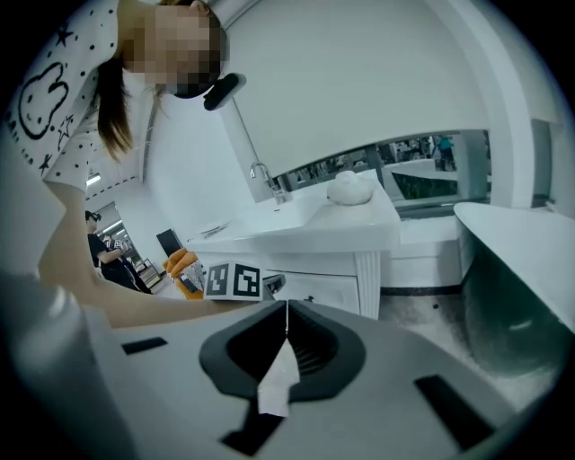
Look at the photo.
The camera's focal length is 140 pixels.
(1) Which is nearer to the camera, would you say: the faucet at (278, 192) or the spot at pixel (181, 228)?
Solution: faucet at (278, 192)
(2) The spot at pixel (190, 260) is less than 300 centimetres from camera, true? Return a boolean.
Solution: True
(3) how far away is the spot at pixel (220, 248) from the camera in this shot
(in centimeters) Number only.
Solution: 45
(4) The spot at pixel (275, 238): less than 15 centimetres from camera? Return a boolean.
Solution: False
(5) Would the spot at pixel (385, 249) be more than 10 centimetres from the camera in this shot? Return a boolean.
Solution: True
